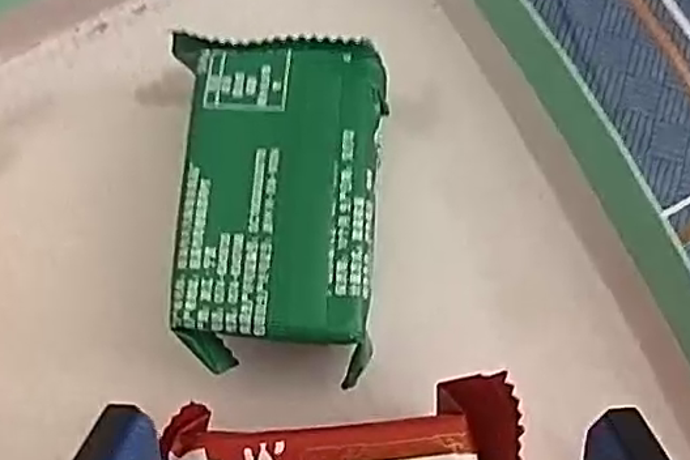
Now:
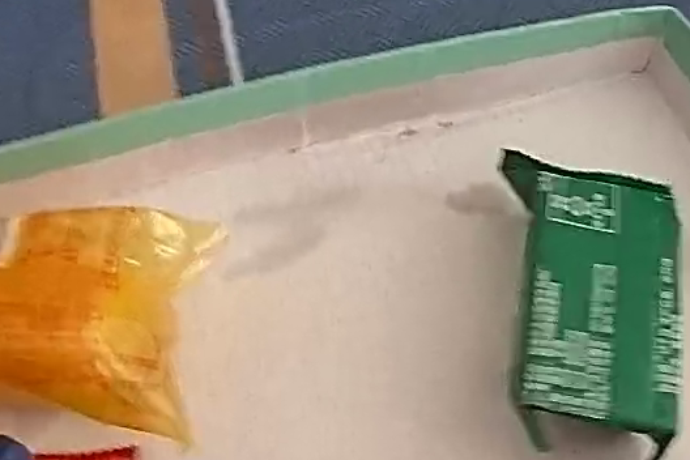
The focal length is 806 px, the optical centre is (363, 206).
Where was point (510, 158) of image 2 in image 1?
[178, 40]
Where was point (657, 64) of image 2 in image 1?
out of view
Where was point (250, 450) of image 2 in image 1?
out of view
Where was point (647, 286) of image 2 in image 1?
[321, 168]
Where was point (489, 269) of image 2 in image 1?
[181, 165]
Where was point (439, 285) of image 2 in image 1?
[128, 192]
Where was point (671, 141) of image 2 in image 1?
out of view
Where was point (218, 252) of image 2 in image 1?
out of view
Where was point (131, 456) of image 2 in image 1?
out of view
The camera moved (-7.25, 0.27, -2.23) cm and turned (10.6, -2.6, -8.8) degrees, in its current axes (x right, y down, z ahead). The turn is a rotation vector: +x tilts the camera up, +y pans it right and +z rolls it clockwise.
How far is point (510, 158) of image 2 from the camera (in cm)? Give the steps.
Match in image 1: (178, 40)
Lens distortion: small
With the camera's turn undone = (178, 40) rotated by (-10.6, 2.6, 8.8) degrees = (235, 169)
Parallax in x = 235 - 510 = -275 px
Pixels from centre = 235 - 363 = -128 px
Depth = (focal length * move right - pixels from centre * move ahead) / parallax = (806 * (-7.25) - (-128) * (-2.23)) / (-275) = (-5843.5 - 285.44) / (-275) = -6128.94 / (-275) = 22.3 cm
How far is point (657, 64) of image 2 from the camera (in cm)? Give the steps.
Match in image 1: out of view, so can't triangulate
Depth ≈ 25.0 cm
